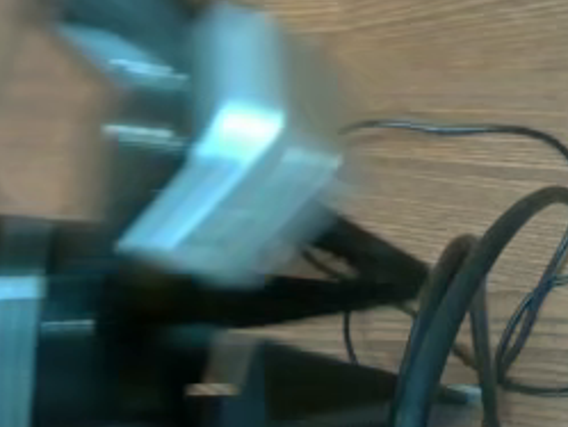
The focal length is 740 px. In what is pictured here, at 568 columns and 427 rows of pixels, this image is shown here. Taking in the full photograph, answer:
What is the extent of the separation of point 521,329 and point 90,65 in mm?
627

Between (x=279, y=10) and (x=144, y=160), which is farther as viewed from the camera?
(x=279, y=10)

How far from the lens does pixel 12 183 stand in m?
0.925

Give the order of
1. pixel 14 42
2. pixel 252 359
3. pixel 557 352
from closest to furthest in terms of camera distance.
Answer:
pixel 252 359
pixel 557 352
pixel 14 42

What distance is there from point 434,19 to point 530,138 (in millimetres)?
155

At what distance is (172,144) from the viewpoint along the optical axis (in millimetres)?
142

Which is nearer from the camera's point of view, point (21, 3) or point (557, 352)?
point (557, 352)

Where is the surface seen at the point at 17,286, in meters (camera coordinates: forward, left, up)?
(0.179, 0.060, -0.017)

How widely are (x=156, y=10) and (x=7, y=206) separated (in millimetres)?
810

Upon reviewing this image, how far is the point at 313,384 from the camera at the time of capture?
0.189m

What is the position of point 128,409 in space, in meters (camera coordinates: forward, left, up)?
(0.182, 0.036, -0.047)

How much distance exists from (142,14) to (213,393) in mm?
90

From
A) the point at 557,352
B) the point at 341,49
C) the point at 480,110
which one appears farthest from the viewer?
the point at 341,49

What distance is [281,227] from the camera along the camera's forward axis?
6.07 inches

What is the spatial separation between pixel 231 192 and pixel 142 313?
54mm

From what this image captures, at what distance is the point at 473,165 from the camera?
564 mm

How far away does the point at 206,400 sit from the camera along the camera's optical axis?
186 millimetres

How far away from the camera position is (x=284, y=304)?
0.795 feet

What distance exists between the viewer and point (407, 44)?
644 millimetres

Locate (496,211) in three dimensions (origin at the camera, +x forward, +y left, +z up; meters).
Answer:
(0.538, -0.159, 0.002)

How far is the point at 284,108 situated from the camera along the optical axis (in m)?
0.136

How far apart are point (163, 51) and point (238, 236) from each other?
0.041m

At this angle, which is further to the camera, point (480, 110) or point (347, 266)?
point (480, 110)
